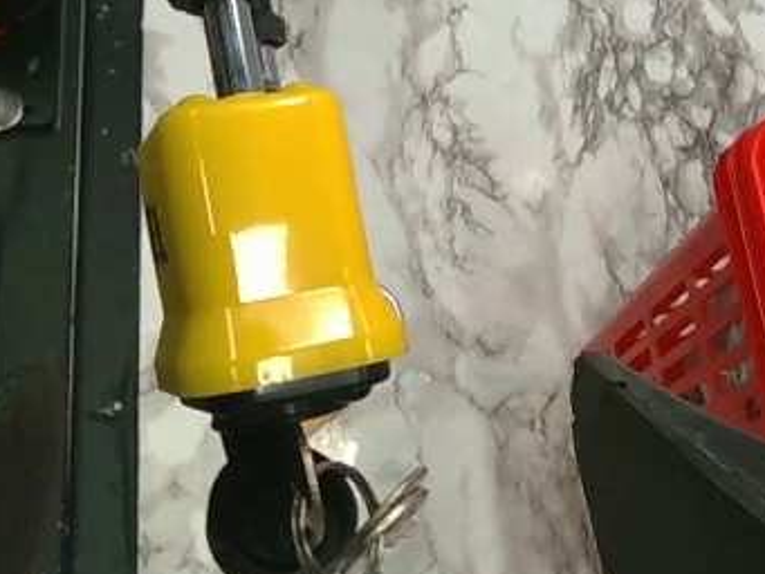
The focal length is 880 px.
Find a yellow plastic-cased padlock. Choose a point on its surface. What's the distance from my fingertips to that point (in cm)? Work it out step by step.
Where the fingertips would meet: pixel (317, 370), depth ≈ 14.9 cm
Yellow plastic-cased padlock: pixel (270, 292), depth ≈ 10.2 cm
Forward = object depth − fingertip depth = 10.2 − 14.9 = -4.7 cm
Right of the fingertips ≈ -0.4 cm
Down from the fingertips ≈ -1.5 cm
Total distance = √(forward² + right² + down²) = √((-4.7)² + (-0.4)² + (-1.5)²) = 4.9 cm
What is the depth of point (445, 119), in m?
0.585
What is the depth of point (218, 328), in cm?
10.2
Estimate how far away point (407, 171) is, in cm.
56.7
